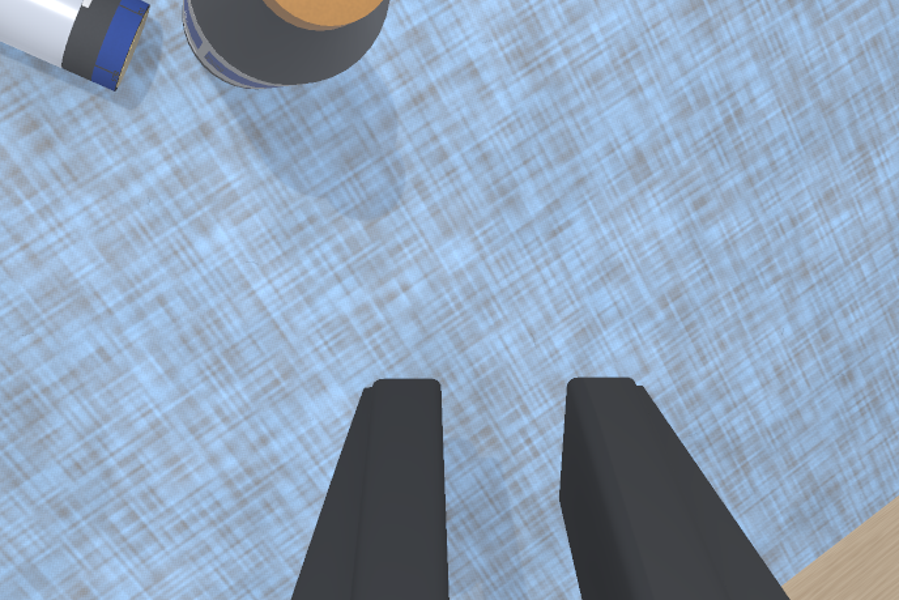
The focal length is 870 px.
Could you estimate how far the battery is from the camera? approximately 28 cm
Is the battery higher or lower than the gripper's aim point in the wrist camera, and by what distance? up by 3 cm
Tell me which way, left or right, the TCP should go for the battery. left
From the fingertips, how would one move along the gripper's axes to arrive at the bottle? left by 4 cm / up by 4 cm / forward by 11 cm
